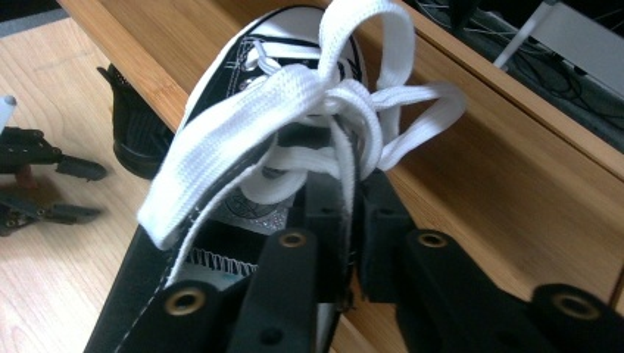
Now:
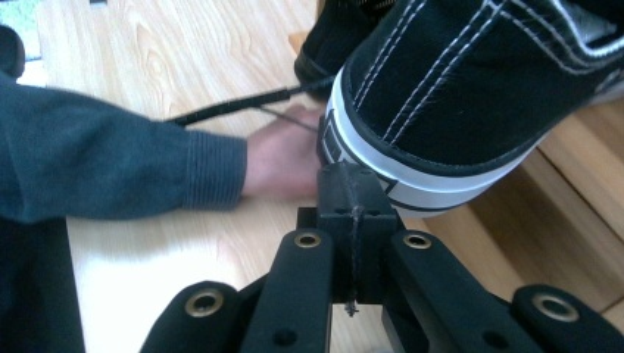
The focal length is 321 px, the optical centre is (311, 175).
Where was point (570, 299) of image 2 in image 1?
on the gripper
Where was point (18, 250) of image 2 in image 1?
out of view
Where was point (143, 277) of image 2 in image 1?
out of view
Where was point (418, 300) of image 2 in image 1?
on the gripper
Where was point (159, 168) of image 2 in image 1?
out of view
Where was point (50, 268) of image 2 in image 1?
out of view
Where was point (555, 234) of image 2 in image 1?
hidden
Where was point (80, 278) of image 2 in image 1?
out of view
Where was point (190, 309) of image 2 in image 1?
on the gripper
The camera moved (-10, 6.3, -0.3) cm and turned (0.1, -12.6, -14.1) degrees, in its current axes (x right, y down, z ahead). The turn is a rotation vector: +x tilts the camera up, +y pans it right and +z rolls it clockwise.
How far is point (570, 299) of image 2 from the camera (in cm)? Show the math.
In image 1: it moves with the camera, so can't triangulate
Depth ≈ 5.6 cm
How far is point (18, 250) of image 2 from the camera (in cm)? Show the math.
In image 1: out of view, so can't triangulate
Depth ≈ 30.4 cm
